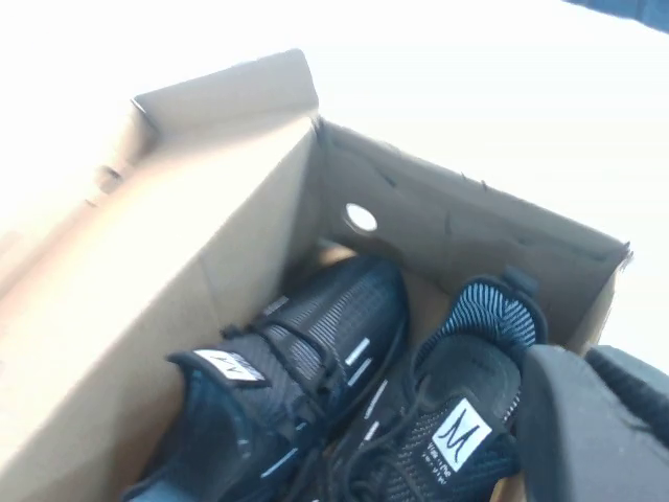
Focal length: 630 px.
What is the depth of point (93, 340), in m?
0.351
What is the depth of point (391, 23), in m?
0.688
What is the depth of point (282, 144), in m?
0.417
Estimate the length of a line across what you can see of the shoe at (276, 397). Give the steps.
Physical size ≈ 19.1 cm
Edge pixels: (148, 469), (407, 324)
Size in the image = √((407 - 148)² + (469 - 324)²) = 297 px
